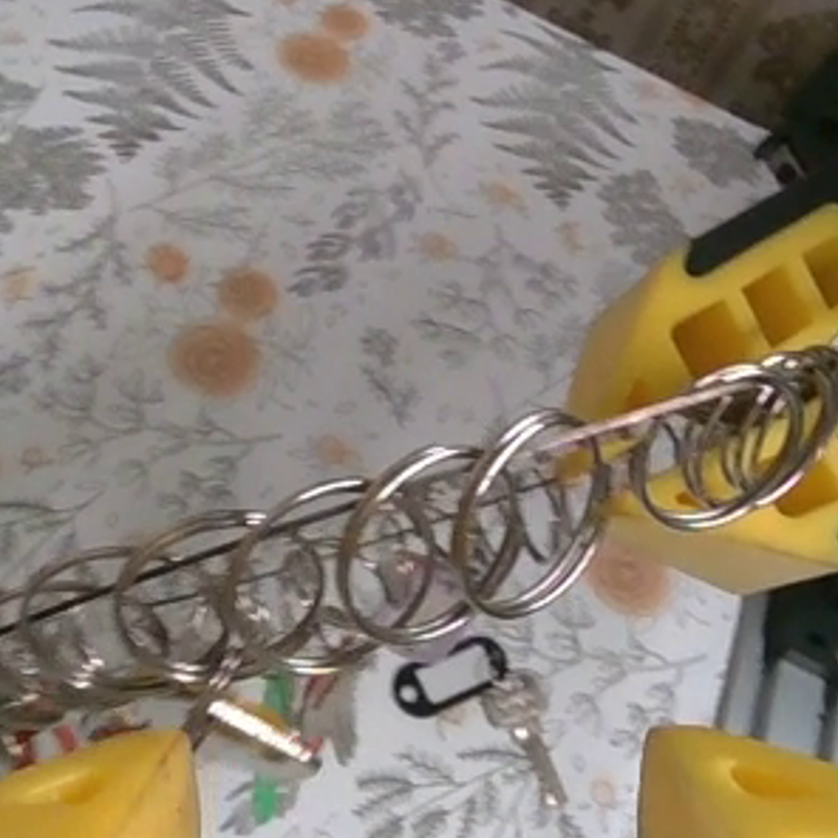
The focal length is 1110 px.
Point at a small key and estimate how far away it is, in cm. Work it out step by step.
Location: (513, 700)
Edge pixels: (506, 676), (549, 805)
Size in the image = √((549 − 506)² + (805 − 676)²) = 136 px
Actual size ≈ 5.0 cm
Depth = focal length × actual size ÷ size in the image = 1110 × 5.0 ÷ 136 = 40.8 cm
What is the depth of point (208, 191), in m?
0.54
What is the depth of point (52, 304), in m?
0.48
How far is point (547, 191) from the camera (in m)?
0.61
